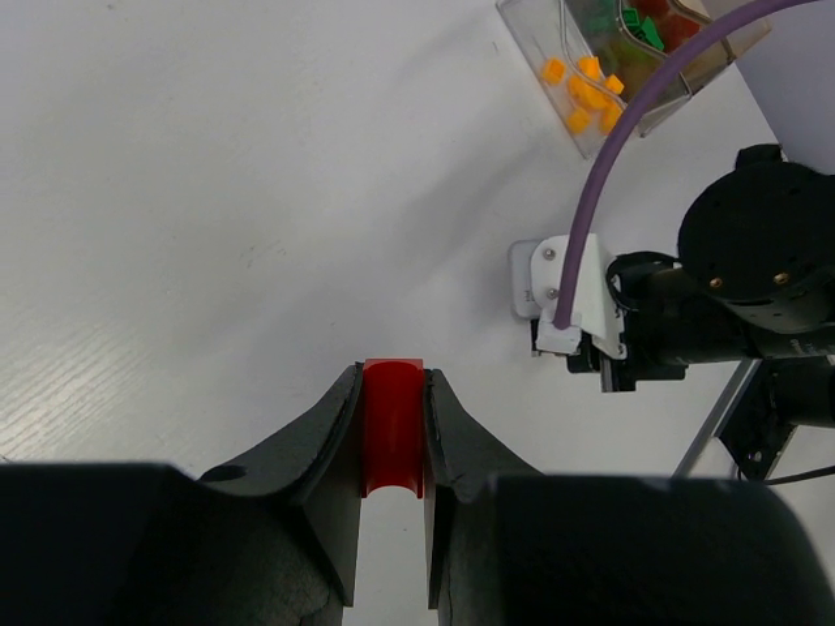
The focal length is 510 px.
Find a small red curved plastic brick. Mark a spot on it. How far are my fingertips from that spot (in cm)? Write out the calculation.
Where the fingertips would meet: at (395, 377), depth ≈ 14.9 cm
Small red curved plastic brick: at (393, 381), depth ≈ 12.9 cm
Ahead = object depth - fingertip depth = 12.9 - 14.9 = -2.0 cm
Right of the fingertips ≈ 0.0 cm
Down from the fingertips ≈ -0.1 cm
Straight-line distance = √(ahead² + right² + down²) = √((-2.0)² + 0.0² + (-0.1)²) = 2.0 cm
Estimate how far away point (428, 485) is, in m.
0.034
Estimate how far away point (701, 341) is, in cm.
27.2
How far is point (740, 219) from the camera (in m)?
0.200
